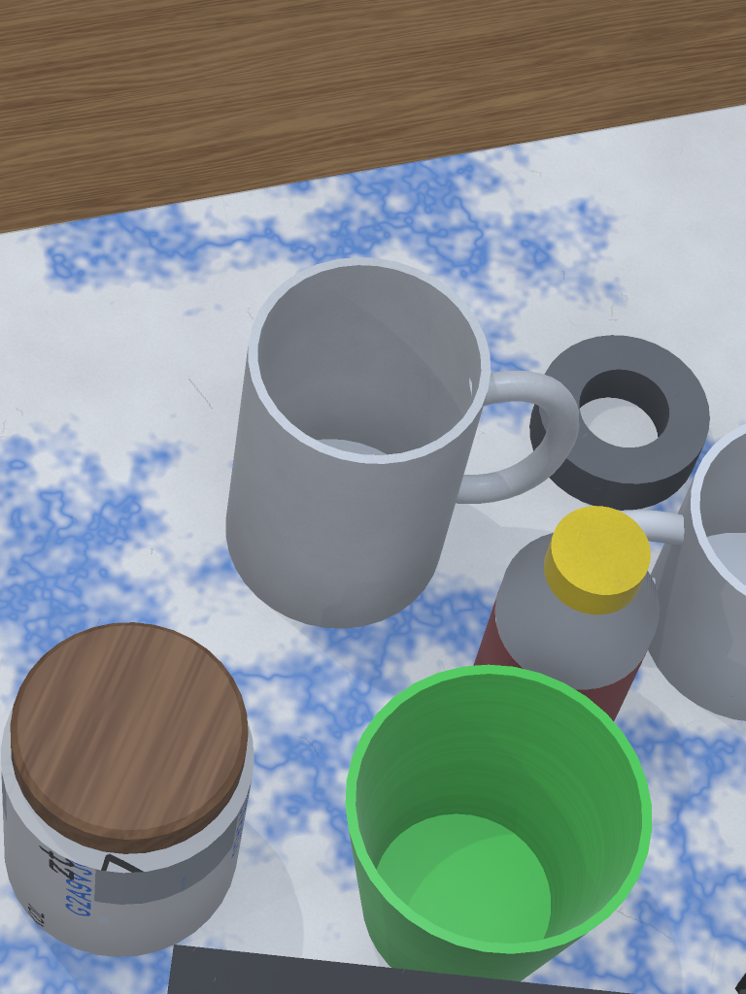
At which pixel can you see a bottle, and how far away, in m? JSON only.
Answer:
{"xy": [578, 607], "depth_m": 0.757}

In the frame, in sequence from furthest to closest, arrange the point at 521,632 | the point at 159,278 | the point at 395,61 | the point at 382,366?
1. the point at 395,61
2. the point at 159,278
3. the point at 382,366
4. the point at 521,632

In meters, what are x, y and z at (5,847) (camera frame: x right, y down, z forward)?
(-0.113, 0.108, 0.781)

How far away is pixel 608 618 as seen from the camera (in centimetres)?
76.2

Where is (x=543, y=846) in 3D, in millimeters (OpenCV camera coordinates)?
(54, 112, 813)

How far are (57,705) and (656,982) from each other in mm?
219

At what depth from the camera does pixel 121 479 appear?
34.43 inches

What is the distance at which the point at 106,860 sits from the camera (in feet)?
2.367

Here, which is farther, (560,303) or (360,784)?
(560,303)

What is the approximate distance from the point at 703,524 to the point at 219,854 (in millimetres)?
224

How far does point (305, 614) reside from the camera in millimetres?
850

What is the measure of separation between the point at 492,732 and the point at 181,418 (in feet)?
0.580

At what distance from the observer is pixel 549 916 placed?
0.809 m

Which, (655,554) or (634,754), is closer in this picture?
(634,754)

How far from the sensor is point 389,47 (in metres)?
1.979

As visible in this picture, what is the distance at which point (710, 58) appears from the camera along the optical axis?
2.010m

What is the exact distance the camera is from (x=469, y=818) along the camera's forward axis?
0.823 metres

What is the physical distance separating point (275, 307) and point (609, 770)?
0.175m
